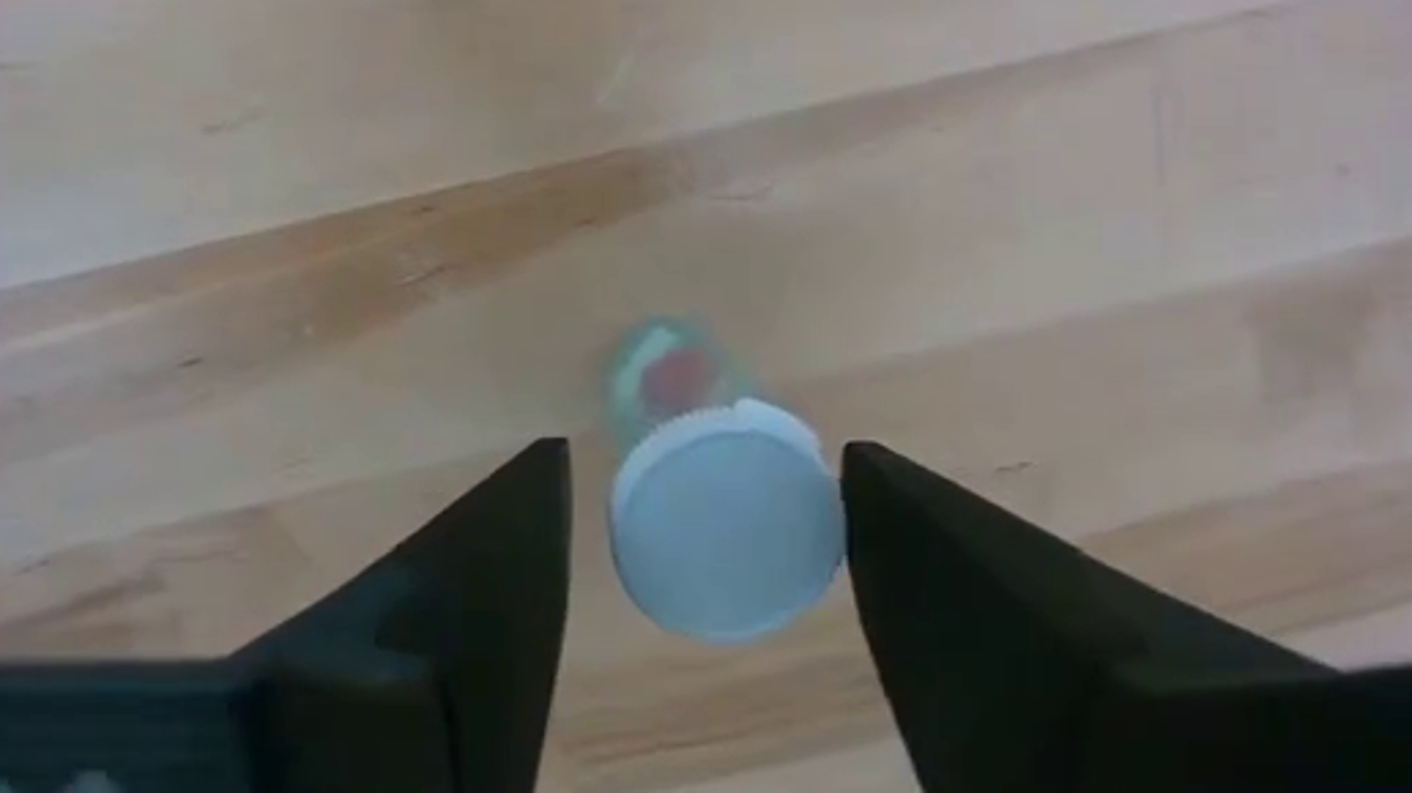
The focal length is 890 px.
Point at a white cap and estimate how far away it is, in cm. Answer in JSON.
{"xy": [726, 518], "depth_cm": 9.6}
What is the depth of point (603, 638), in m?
0.170
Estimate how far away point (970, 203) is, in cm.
15.6
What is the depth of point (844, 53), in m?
0.148
